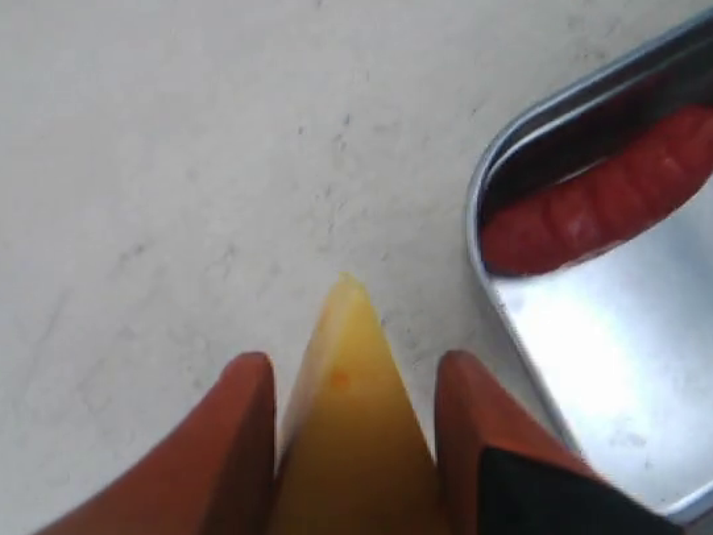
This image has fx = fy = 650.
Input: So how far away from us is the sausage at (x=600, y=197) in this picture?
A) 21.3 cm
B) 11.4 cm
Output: A)
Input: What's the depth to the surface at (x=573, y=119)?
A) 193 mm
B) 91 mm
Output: A)
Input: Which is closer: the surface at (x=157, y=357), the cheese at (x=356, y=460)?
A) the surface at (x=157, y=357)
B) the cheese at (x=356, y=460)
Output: B)
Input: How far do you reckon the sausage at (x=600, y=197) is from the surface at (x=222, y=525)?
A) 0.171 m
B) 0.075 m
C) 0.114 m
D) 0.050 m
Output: A)
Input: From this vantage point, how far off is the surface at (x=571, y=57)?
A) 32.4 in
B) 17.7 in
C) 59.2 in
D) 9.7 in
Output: D)
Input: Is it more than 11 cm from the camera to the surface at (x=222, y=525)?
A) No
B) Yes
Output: A)
